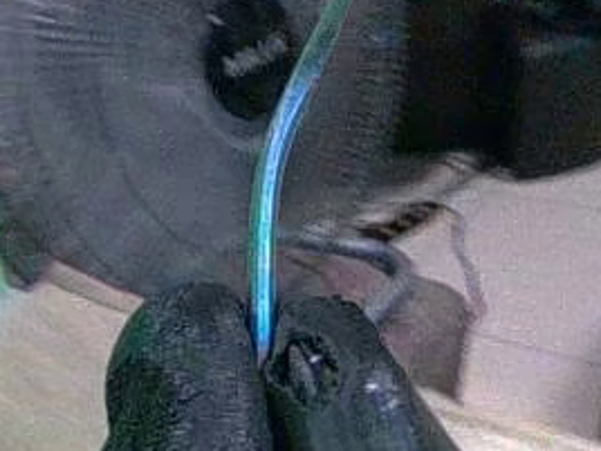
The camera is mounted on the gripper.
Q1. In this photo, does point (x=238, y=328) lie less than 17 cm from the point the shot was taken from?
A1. Yes.

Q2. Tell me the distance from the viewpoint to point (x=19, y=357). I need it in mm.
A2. 374 mm.

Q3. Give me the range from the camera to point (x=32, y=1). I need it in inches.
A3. 21.3 in.

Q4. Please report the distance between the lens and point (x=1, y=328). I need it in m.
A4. 0.392 m.

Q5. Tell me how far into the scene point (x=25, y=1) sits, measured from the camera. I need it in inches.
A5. 21.1 in.

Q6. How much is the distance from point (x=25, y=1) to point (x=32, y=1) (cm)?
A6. 0.5 cm.

